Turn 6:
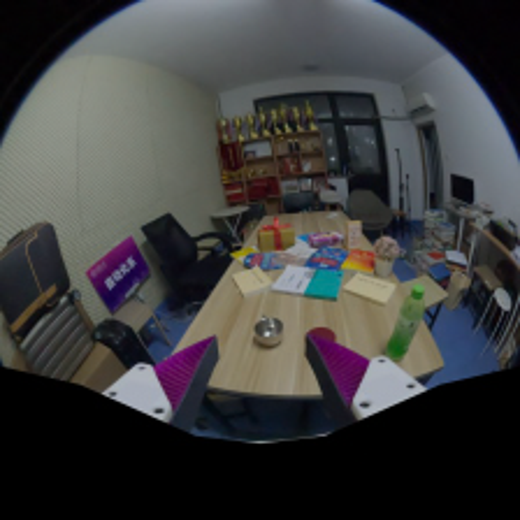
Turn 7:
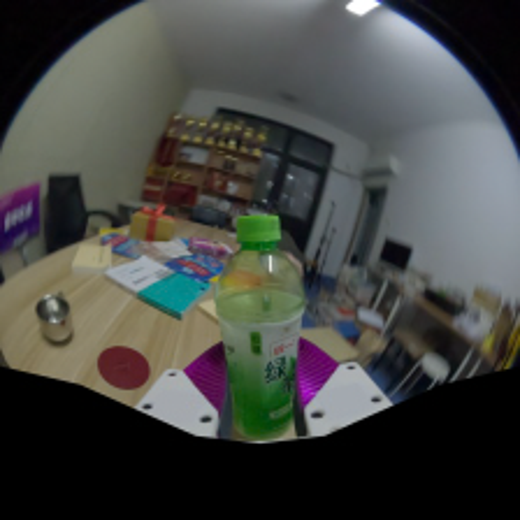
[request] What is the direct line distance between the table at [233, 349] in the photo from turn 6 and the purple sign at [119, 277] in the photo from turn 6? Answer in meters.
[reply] 1.27 metres
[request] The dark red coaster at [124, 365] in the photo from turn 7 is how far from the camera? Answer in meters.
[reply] 0.22 metres
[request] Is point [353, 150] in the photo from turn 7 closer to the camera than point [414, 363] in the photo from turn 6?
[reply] No
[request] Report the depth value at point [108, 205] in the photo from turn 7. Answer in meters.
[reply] 1.83 metres
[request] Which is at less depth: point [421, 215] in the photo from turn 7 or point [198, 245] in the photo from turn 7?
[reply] Point [198, 245] in the photo from turn 7
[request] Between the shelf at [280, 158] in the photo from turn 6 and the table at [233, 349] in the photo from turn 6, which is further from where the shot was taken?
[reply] The shelf
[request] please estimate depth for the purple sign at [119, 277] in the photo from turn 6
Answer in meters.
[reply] 1.29 metres
